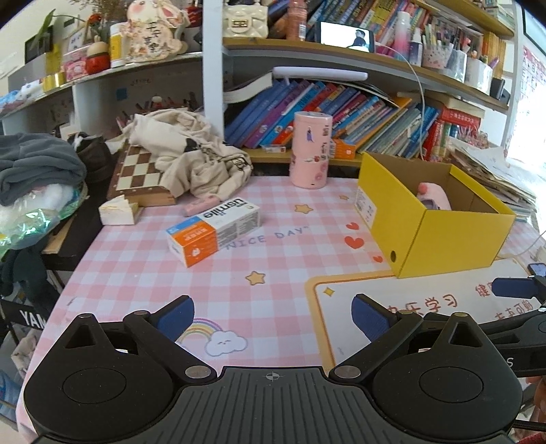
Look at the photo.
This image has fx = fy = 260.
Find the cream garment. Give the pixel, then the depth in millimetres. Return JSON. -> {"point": [191, 160], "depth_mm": 475}
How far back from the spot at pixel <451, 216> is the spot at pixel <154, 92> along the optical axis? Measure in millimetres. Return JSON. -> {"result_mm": 429}
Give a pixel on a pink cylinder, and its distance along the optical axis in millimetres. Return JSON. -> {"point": [310, 150], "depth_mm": 514}
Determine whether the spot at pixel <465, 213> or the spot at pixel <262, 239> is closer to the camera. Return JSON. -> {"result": "spot at pixel <465, 213>"}
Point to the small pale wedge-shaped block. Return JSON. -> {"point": [117, 212]}
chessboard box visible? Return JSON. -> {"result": true}
